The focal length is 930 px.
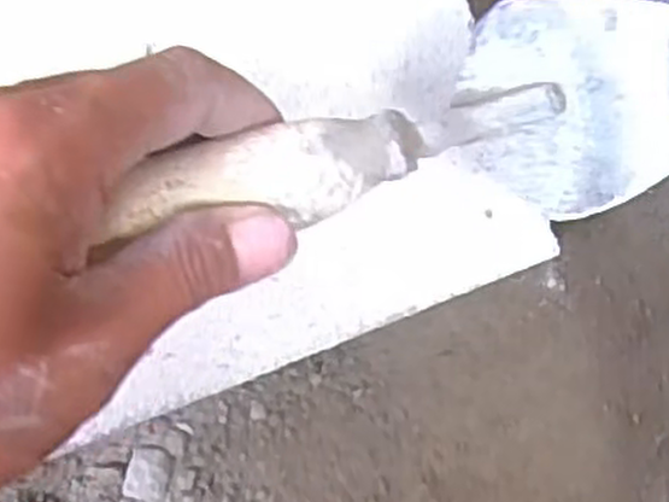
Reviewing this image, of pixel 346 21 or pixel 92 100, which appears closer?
pixel 92 100

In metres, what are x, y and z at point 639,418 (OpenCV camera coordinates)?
(0.140, 0.077, 0.421)

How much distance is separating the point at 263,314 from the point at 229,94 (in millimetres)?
116

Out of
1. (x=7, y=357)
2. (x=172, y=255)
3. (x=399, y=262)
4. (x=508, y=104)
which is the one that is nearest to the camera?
(x=7, y=357)

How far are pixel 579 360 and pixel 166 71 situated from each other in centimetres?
25.8

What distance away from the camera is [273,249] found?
243 millimetres

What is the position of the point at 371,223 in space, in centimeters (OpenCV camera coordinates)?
(1.4, -1.0, 34.5)

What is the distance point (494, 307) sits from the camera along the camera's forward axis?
414 millimetres

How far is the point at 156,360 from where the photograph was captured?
339 millimetres

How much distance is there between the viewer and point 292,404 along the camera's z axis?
419mm

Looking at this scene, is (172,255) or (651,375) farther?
(651,375)

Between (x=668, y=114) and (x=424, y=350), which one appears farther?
(x=424, y=350)

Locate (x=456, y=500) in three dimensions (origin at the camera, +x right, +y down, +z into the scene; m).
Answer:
(0.055, 0.111, 0.418)

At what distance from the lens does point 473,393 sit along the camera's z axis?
418 millimetres

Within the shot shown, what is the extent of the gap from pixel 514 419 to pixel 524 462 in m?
0.020

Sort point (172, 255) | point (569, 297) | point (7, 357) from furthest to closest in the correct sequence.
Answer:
point (569, 297)
point (172, 255)
point (7, 357)

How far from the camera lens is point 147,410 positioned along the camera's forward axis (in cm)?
33.9

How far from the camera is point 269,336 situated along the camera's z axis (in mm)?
341

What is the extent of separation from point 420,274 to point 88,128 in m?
0.160

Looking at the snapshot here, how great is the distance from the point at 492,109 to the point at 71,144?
134mm

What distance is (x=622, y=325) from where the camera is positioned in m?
0.417

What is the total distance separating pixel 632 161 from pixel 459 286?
0.269 feet

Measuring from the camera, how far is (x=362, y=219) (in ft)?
1.133
